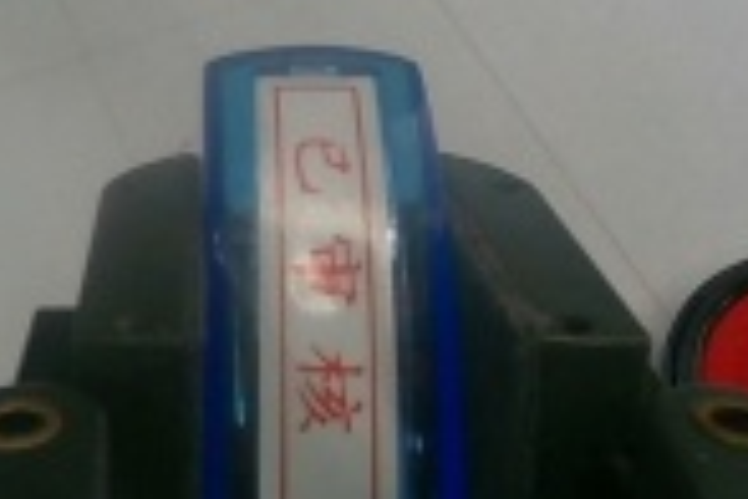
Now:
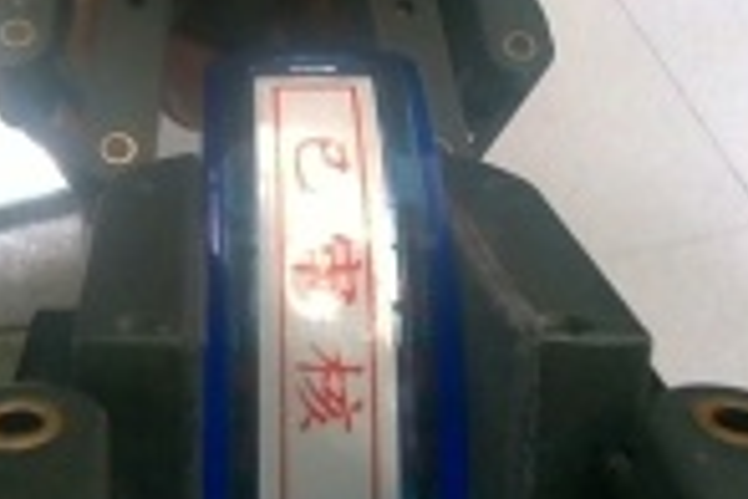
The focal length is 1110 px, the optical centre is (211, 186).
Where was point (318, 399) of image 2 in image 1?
moved
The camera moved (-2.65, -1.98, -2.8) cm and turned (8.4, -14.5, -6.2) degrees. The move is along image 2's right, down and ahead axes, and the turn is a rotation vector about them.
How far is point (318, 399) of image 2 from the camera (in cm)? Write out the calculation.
Same point in image 1: it moved, so can't triangulate
Estimated depth ≈ 10.3 cm
